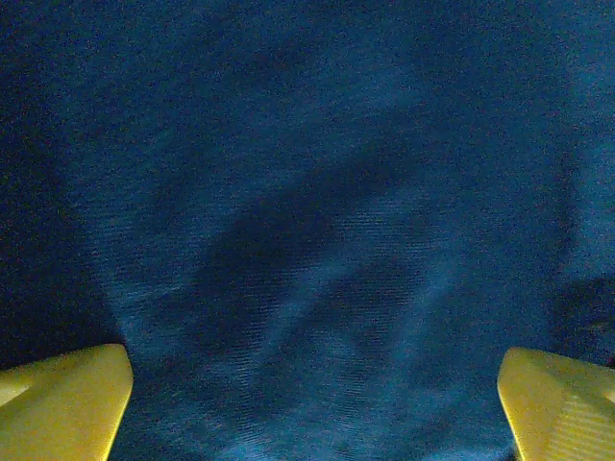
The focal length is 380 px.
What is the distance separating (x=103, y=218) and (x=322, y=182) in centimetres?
5.6

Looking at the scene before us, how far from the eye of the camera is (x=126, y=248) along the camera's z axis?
8.5 cm

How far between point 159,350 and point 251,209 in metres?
0.043

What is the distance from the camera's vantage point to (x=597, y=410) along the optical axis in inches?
2.45

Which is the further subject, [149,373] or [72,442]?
[149,373]

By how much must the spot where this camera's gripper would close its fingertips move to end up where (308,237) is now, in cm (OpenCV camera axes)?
(-0.1, -3.2, 1.3)

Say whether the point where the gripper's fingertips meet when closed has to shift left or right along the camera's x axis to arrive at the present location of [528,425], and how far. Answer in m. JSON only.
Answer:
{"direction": "right", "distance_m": 0.047}

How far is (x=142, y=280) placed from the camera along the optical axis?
8.8 centimetres

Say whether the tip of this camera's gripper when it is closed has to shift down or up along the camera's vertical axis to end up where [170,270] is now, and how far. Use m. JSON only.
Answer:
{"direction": "up", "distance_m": 0.024}

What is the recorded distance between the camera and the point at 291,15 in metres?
0.089

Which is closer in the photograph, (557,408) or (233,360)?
(557,408)

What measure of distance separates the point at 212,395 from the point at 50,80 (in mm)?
83

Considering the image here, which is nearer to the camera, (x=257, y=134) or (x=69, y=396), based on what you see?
(x=69, y=396)

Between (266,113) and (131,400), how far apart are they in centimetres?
8.2

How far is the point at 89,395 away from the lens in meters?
0.078

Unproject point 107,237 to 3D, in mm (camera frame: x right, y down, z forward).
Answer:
(-45, 2, 83)

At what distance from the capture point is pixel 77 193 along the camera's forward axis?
7.8 cm

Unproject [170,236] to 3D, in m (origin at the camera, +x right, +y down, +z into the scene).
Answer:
(-0.033, 0.002, 0.089)

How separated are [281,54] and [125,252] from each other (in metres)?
0.060

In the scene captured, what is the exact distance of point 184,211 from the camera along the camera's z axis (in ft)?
0.296

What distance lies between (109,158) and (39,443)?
0.055m

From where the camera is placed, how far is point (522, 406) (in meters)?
0.084

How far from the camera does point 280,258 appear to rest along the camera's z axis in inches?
4.07

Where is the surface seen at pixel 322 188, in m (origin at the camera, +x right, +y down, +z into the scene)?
(0.004, -0.012, 0.106)

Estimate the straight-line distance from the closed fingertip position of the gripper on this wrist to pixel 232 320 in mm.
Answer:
25
